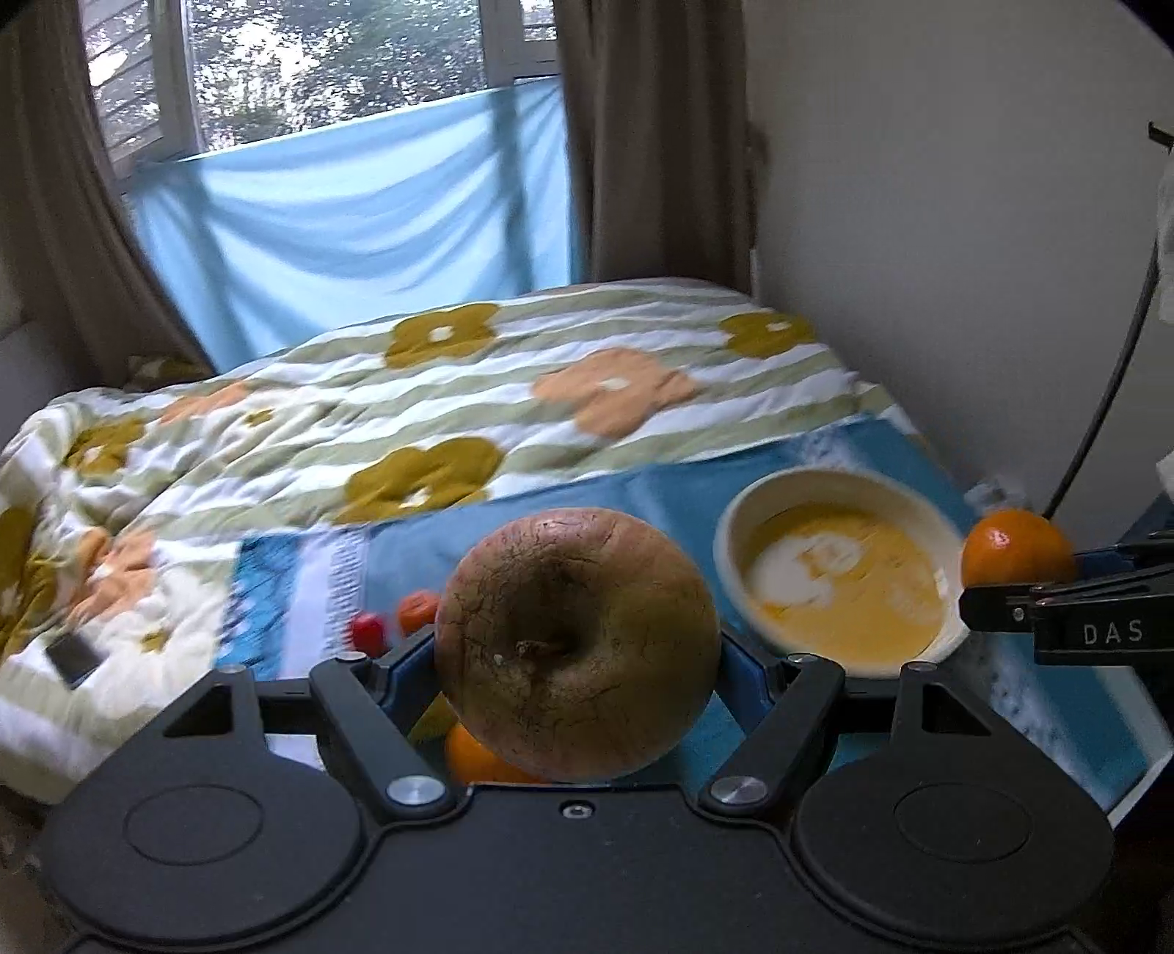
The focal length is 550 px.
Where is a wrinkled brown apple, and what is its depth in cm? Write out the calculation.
Location: (580, 643)
Edge pixels: (436, 645), (719, 645)
Apparent size = 719 - 436 = 283 px
Real size ≈ 6.6 cm
Depth = focal length * real size / apparent size = 550 * 6.6 / 283 = 12.8 cm
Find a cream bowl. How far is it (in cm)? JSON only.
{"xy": [780, 492], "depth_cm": 42.3}
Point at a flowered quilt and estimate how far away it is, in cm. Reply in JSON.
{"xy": [128, 498], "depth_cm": 81.1}
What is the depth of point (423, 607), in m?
0.356
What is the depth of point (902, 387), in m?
1.038
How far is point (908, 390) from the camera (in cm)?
102.6
